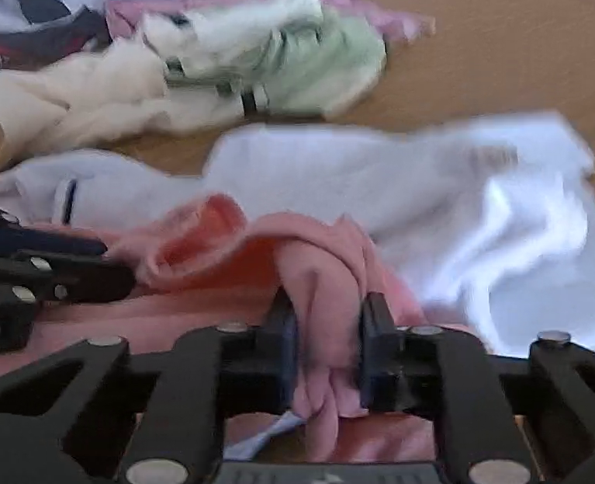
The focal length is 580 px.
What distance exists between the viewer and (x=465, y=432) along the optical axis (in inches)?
2.65

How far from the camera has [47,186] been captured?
0.326 m

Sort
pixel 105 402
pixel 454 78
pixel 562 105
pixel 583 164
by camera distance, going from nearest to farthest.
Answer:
pixel 105 402 → pixel 583 164 → pixel 562 105 → pixel 454 78

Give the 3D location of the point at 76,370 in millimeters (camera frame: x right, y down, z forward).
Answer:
(-35, 21, 86)

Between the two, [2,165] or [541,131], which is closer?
[541,131]

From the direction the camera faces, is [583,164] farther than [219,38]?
No

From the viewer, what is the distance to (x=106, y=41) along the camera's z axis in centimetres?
79.8

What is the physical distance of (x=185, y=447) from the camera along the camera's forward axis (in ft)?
0.216

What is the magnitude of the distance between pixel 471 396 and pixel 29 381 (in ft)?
0.212

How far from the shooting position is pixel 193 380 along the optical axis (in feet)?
0.270

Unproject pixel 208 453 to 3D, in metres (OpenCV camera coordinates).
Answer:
(-0.011, 0.025, 0.065)

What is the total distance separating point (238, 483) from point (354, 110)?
15.74 inches

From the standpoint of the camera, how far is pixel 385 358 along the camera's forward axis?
10.3 centimetres

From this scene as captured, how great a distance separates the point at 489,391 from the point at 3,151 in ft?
1.369

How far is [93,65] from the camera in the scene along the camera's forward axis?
0.470 meters

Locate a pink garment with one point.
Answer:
(323, 277)

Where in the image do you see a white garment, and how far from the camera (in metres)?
(496, 208), 0.189 metres

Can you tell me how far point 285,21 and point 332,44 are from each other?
79 millimetres

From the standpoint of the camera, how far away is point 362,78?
17.44 inches
